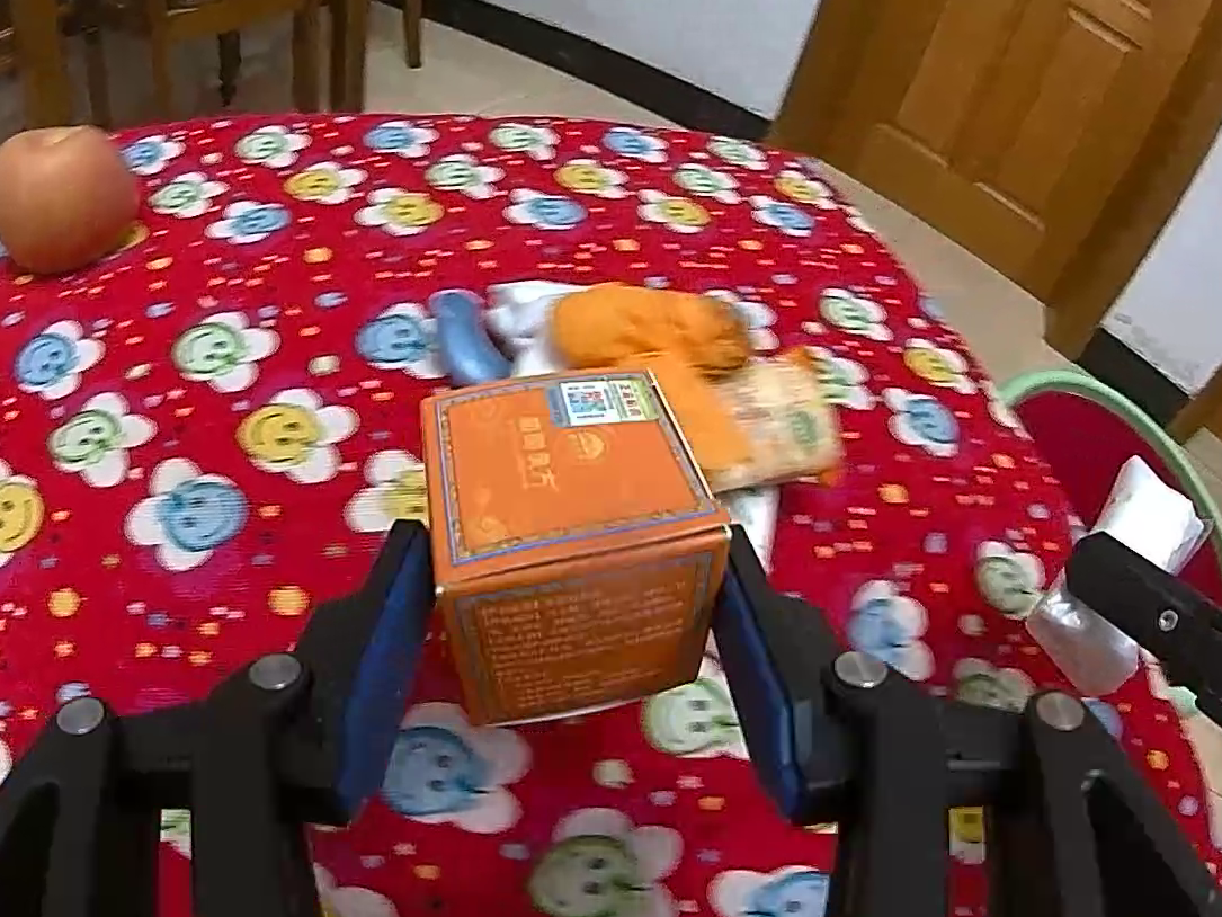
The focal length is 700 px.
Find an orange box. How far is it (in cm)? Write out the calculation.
Position in the image: (576, 523)
Opposite edges: (434, 562), (729, 518)
Size in pixels = √((729 - 434)² + (562 - 518)²) = 298 px
Physical size ≈ 4.2 cm
Distance = focal length · physical size / size in pixels = 700 · 4.2 / 298 = 9.9 cm
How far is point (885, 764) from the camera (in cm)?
5.6
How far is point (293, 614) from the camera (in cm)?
17.6
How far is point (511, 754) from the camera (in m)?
0.160
